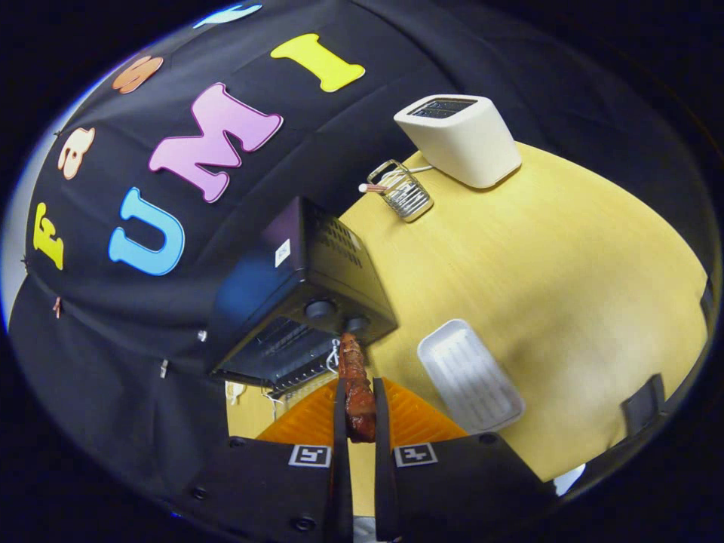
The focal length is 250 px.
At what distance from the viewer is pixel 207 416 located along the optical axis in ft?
2.26

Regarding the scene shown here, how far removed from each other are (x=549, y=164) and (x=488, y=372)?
0.42m

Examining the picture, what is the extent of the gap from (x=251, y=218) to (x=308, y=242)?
19.99 inches

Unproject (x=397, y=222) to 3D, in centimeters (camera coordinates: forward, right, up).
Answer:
(50.5, 7.3, 11.9)

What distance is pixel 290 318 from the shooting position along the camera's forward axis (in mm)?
281

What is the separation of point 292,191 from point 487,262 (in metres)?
0.59

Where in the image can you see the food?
(356,392)

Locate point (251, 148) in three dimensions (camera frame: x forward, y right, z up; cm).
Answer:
(56.2, -30.6, 39.9)

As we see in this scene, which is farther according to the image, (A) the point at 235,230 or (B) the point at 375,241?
(A) the point at 235,230

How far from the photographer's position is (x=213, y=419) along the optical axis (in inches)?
27.43

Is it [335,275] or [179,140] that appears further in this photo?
[179,140]

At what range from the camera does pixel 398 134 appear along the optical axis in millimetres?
646

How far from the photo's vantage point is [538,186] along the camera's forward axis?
316mm

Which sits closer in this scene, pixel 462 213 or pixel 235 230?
pixel 462 213

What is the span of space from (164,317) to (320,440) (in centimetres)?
106.2

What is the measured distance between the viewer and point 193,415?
2.121 feet

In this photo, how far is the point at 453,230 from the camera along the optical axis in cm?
39.5

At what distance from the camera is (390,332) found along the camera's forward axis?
0.37 m
